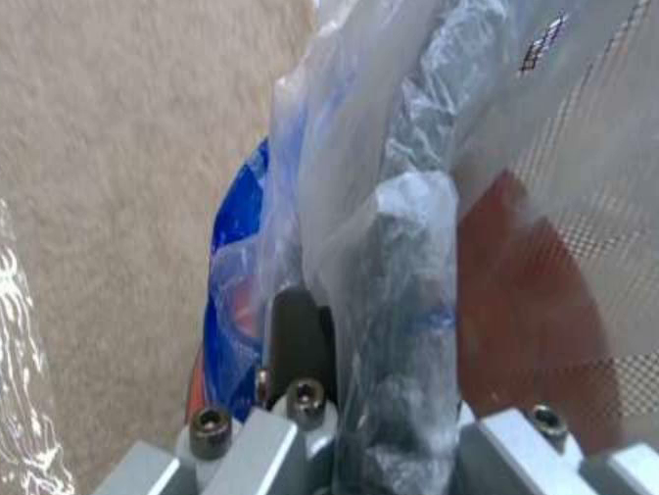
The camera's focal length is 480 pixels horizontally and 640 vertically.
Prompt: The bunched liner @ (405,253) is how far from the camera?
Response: 8.9 cm

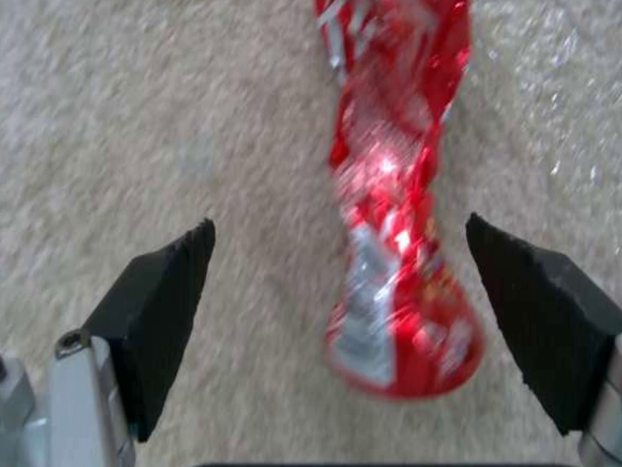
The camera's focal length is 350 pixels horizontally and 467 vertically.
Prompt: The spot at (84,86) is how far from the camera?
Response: 13.3 cm

